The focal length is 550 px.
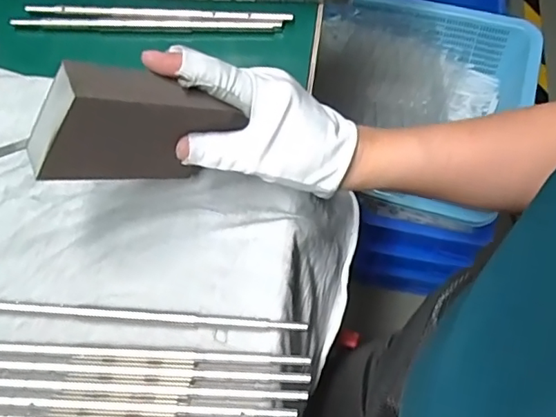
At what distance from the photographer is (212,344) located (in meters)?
0.341

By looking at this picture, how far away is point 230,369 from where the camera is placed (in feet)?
1.083

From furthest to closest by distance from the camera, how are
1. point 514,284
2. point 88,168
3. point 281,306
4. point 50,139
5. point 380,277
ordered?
point 380,277, point 281,306, point 88,168, point 50,139, point 514,284

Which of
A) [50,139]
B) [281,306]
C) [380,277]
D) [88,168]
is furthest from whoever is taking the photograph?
[380,277]

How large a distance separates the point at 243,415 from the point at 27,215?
0.652 ft

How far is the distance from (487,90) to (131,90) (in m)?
0.686

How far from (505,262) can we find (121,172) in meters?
0.220

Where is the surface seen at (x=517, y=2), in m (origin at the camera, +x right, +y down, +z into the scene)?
(0.635, -0.547, 1.427)

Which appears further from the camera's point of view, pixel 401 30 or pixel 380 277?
pixel 380 277

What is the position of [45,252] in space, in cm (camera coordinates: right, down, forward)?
(-15.2, 2.9, 36.4)

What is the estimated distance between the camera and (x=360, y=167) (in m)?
0.367

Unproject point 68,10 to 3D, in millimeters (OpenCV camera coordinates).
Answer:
(-164, -155, 437)

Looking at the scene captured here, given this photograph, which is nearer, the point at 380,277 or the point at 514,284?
the point at 514,284

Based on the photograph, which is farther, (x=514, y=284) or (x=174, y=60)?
(x=174, y=60)

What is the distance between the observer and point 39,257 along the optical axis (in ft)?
1.189

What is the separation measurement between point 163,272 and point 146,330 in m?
0.038

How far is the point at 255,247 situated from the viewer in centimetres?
36.5

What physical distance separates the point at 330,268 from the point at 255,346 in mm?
112

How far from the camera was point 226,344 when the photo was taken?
1.117 ft

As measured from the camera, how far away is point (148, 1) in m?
0.448

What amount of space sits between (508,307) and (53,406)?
257 mm

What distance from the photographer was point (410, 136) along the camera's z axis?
372 millimetres

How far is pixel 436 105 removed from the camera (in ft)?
2.351
